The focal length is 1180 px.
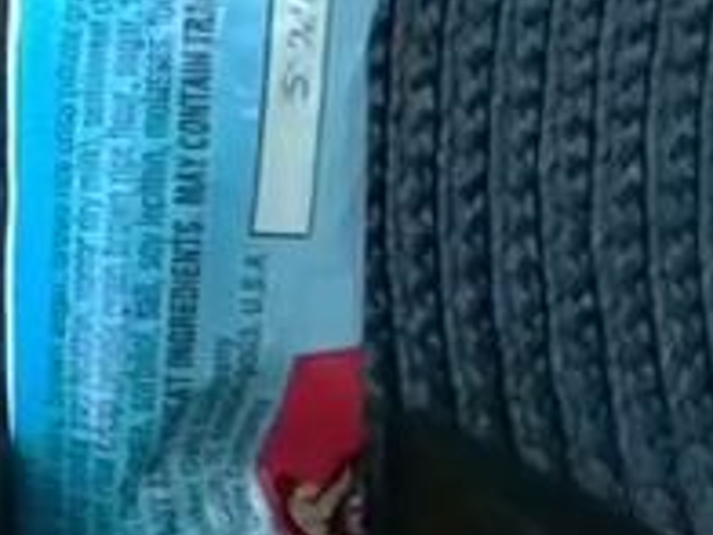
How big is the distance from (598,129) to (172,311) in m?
0.048

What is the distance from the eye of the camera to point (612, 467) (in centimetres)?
12.0

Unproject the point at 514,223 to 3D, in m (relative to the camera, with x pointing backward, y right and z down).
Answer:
(-0.117, 0.014, -0.004)

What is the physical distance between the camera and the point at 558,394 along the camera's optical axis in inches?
4.67

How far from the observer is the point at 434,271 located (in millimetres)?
116

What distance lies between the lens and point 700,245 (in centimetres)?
12.0

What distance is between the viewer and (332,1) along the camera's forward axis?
9.2cm

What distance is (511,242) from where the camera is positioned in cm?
11.7

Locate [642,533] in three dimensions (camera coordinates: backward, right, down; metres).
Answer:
(-0.086, 0.019, 0.018)

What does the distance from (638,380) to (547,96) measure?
28mm

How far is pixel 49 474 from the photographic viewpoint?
90 millimetres

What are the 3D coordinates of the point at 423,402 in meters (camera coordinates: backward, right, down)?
(-0.116, 0.006, 0.013)

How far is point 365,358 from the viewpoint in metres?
0.115

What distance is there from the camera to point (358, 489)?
100mm

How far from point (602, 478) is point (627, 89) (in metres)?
0.037
